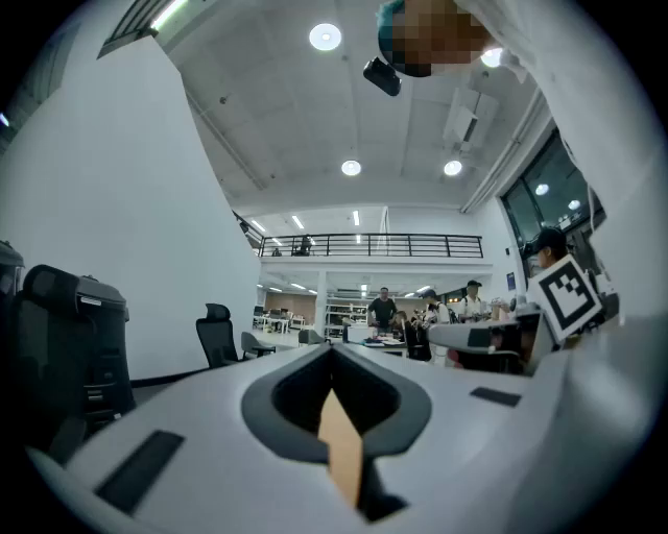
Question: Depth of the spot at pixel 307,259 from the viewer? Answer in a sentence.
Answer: I'd say 440 cm.

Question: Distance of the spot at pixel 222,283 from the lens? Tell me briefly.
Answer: Roughly 197 cm.

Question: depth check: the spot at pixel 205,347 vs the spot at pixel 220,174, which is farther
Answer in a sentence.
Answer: The spot at pixel 220,174 lies farther out.

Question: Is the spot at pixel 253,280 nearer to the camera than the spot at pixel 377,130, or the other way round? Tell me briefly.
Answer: The spot at pixel 253,280, by the look of it.

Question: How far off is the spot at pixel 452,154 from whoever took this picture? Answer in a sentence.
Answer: It's about 336 cm away.

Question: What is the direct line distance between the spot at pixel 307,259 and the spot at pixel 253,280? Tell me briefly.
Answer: About 187 cm apart.

